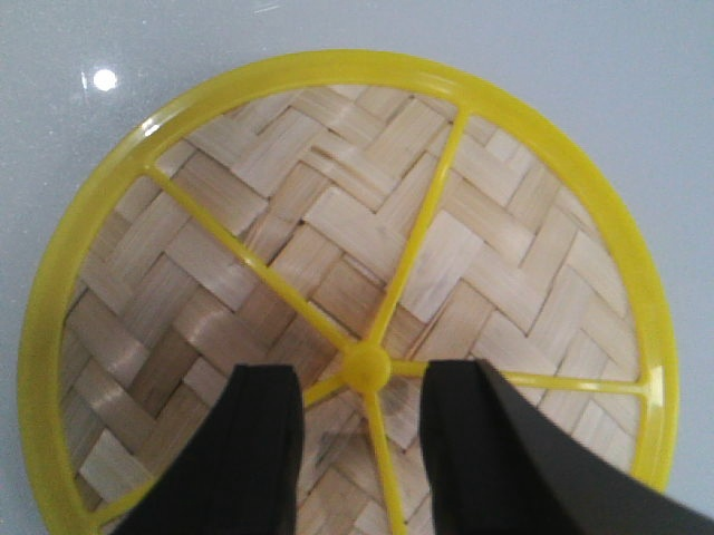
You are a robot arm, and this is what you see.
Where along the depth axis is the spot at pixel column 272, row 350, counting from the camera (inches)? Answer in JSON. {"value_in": 6.5}
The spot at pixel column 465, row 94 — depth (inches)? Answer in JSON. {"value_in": 7.8}
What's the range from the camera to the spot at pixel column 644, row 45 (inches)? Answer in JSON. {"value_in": 9.2}
